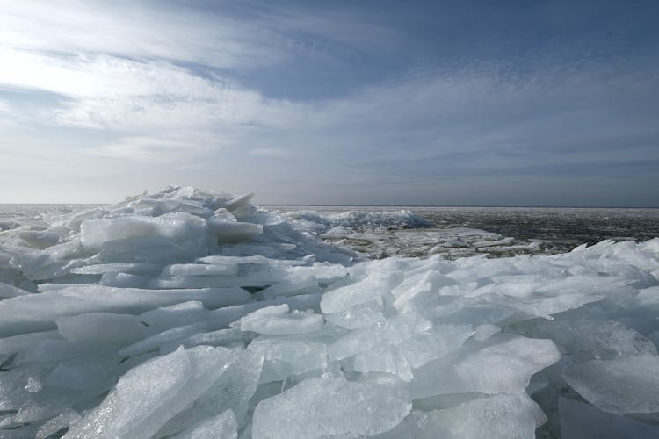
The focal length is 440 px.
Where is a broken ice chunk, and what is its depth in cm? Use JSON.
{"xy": [486, 368], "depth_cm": 138.6}
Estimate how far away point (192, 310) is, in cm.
185.0
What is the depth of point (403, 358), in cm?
142.6
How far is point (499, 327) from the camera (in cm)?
158.4
